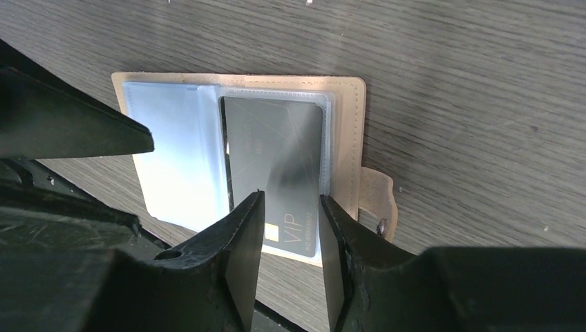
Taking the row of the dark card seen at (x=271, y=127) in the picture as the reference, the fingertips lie below it.
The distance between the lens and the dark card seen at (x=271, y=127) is 14.6 cm.
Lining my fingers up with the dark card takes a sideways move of 0.8 cm to the left.
